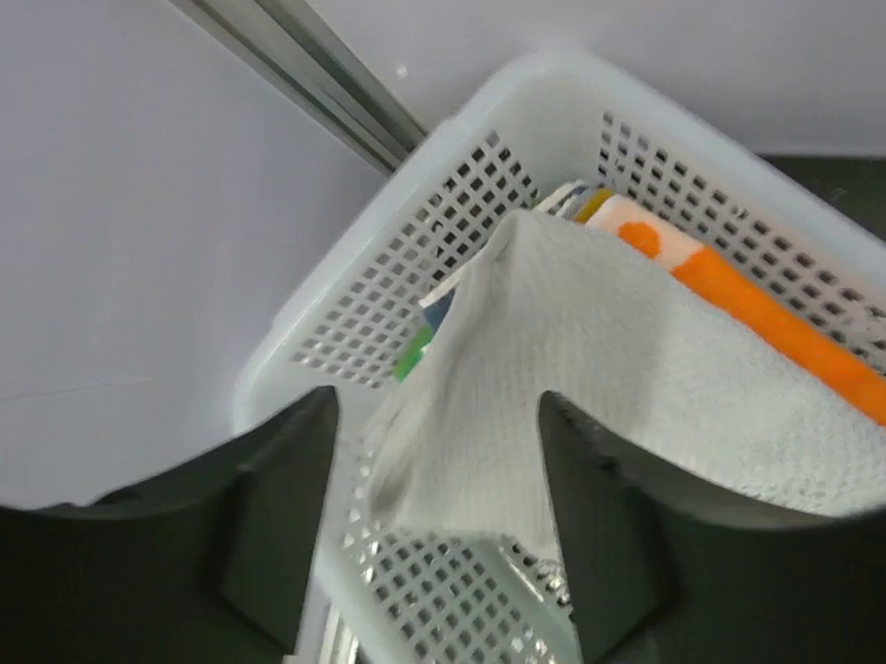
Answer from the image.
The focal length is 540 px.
Operator: how far do the fingers have to go forward to get to the basket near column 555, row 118
Measure in cm. No need to be exact.
Robot: Still 17 centimetres.
Operator: What is the current distance between the fingertips and the orange-yellow towel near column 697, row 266? Measure in cm. No need to be exact.
Robot: The gap is 15 centimetres.
Operator: Gripper needs to go left or right to reach the basket?
Robot: Right, I think.
Operator: Find the distance between the cloth near column 561, row 310 and the camera. Measure in cm. No need to be exact.
Robot: I'd say 24 centimetres.
Operator: By how much, and which way, is the cloth near column 561, row 310 off to the side of the gripper? Measure in cm. No need to be exact.
Robot: Something like 5 centimetres right.
